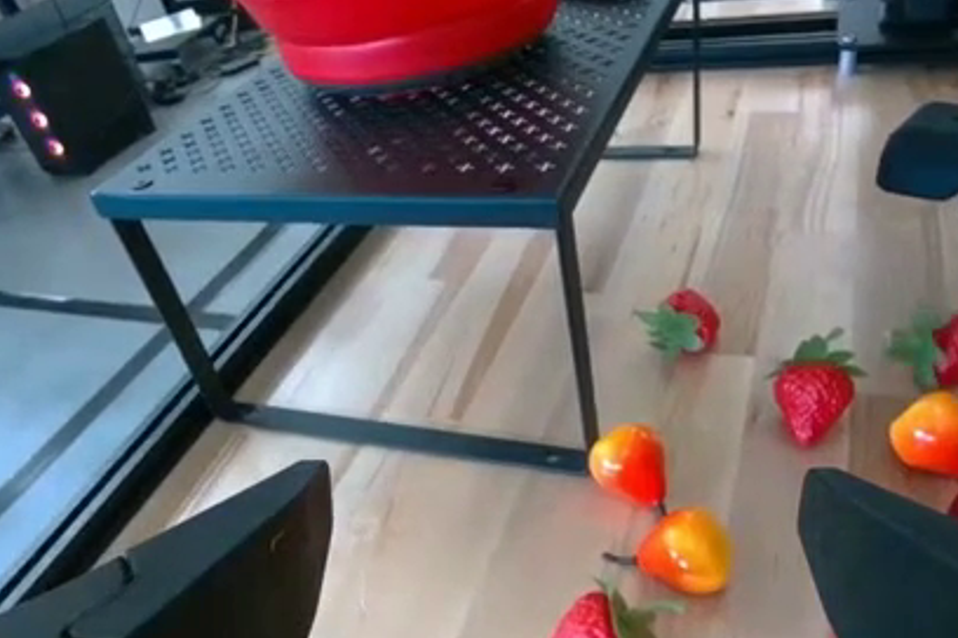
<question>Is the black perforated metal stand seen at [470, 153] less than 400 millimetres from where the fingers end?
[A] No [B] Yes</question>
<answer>B</answer>
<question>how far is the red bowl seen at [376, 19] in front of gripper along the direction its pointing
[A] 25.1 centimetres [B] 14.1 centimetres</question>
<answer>A</answer>
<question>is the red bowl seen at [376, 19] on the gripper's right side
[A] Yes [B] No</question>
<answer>B</answer>
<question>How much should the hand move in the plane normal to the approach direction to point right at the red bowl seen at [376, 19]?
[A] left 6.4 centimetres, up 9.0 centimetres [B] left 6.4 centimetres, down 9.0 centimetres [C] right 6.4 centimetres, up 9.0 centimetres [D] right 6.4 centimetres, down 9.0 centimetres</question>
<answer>A</answer>
